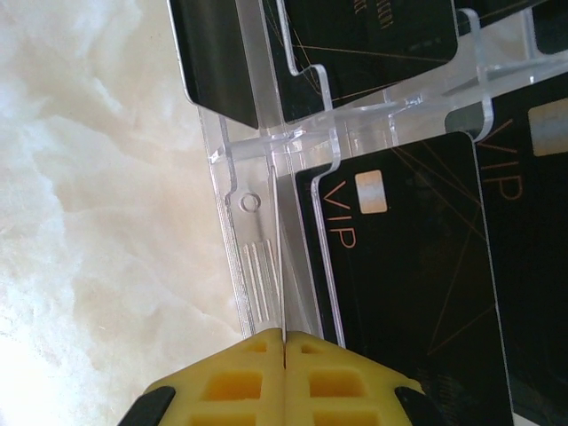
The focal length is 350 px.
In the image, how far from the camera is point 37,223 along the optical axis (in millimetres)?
121

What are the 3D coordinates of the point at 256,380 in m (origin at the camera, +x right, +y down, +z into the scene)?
(-0.005, 0.033, 0.070)

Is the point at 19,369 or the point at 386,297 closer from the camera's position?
the point at 386,297

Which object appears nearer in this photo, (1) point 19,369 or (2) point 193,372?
(2) point 193,372

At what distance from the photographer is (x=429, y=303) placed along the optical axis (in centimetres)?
7.7

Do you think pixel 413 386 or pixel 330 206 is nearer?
pixel 413 386

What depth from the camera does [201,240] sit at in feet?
0.433

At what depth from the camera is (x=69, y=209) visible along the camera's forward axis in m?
0.123

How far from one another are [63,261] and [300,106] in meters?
0.099

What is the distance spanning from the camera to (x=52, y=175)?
12.2 centimetres

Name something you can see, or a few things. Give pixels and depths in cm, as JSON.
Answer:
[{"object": "tray", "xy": [249, 257], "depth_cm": 13.4}]

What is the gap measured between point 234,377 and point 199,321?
2.59 inches

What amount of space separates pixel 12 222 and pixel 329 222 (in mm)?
109

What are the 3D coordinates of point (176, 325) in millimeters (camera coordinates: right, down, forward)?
(-41, 41, 131)

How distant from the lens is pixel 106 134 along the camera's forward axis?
0.409 feet

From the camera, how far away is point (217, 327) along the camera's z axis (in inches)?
5.28

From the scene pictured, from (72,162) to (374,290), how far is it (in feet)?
0.362

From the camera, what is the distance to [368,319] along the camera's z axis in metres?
0.088
